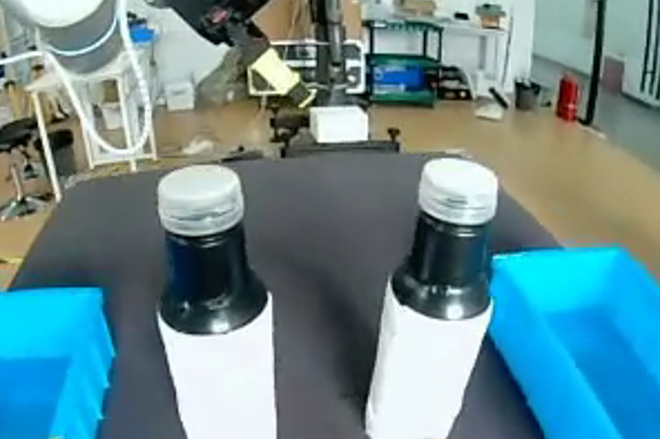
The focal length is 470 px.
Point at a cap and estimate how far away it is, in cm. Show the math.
Pixel: (197, 197)
Opposite edges: (159, 200), (241, 200)
Apparent size = 241 - 159 = 82 px
Physical size ≈ 3.7 cm
Distance from the camera = focal length * physical size / apparent size = 470 * 3.7 / 82 = 21.2 cm
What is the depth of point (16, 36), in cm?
340.7
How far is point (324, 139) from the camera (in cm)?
251.9
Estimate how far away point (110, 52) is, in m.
0.541
